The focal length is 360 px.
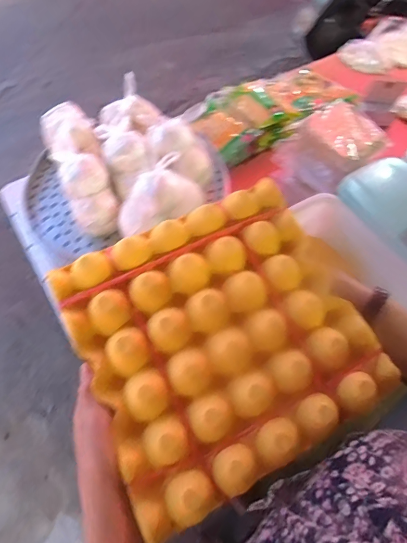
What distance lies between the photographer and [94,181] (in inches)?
33.26

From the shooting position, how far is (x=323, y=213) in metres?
0.84

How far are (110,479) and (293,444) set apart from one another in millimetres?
174

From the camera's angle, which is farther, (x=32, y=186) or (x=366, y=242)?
(x=32, y=186)

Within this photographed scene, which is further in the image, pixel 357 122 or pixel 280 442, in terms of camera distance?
pixel 357 122

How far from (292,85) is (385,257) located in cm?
83.8

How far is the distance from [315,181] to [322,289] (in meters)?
0.59

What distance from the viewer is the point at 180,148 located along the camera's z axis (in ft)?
2.91

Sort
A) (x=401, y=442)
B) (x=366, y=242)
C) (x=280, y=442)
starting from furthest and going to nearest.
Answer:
(x=366, y=242) > (x=280, y=442) > (x=401, y=442)

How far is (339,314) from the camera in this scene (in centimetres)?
41.4

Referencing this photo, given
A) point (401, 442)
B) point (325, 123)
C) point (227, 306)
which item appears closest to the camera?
point (401, 442)

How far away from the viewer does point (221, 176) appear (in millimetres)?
994

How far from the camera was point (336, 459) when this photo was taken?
347 millimetres

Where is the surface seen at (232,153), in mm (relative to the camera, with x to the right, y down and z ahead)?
(92, -366, 1098)

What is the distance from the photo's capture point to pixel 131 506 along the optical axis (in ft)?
1.10

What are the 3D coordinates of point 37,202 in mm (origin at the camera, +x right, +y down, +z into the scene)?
(-452, -189, 980)

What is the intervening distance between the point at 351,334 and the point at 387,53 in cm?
168.4

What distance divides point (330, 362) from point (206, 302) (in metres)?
0.15

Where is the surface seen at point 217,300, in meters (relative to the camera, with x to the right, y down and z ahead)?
(0.015, 0.031, 0.396)

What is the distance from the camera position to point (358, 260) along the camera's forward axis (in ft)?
2.77

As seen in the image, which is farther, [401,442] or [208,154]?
[208,154]

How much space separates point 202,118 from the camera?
44.78 inches

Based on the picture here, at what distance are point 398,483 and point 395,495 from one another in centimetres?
1.1
